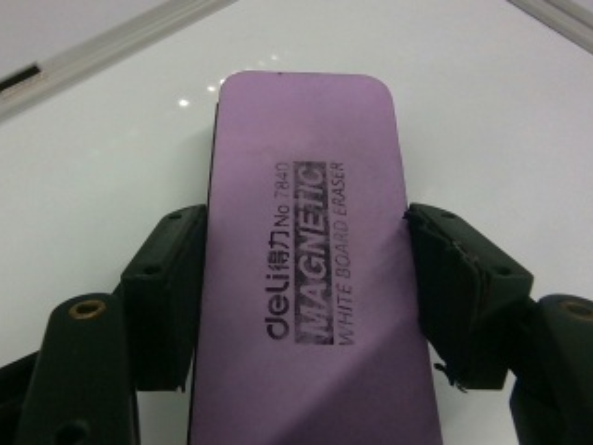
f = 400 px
| the surface at <173, 288> camera distance | 0.068 m |
| 3D distance between the surface at <6, 269> and the surface at <523, 149> | 0.182 m |
| Distance (the surface at <228, 410>, the surface at <165, 110>) | 0.117 m |
| the surface at <6, 269> depth estimate | 0.124 m |
| depth of the surface at <212, 301> | 0.082 m |
| viewer distance to the surface at <523, 149> | 0.149 m |
